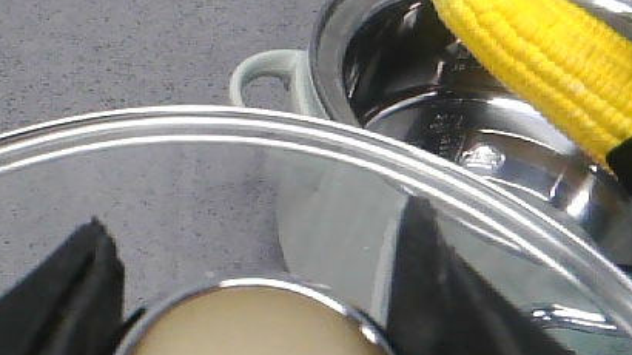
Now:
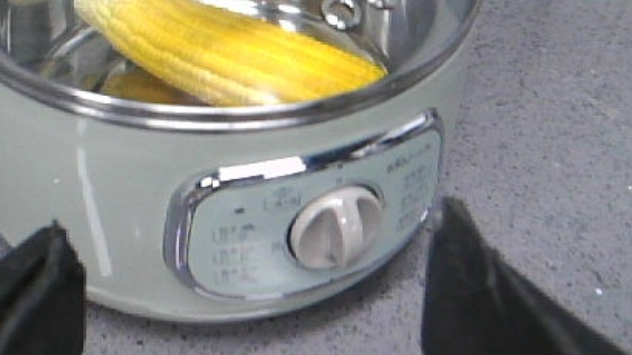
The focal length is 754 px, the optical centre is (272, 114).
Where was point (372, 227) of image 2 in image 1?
out of view
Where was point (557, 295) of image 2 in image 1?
out of view
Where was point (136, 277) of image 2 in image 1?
out of view
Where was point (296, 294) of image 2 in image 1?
out of view
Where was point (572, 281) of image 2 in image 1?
out of view
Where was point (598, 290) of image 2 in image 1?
out of view
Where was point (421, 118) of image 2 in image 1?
out of view
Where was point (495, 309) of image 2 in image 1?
on the gripper
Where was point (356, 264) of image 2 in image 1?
out of view
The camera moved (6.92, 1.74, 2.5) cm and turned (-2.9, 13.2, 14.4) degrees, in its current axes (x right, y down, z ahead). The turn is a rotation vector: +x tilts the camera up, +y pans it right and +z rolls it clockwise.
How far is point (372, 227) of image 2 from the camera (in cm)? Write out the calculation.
Same point in image 1: out of view, so can't triangulate
Depth by eye ≈ 29.3 cm
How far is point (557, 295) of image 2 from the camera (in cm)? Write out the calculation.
Same point in image 1: out of view, so can't triangulate
Depth by eye ≈ 36.8 cm
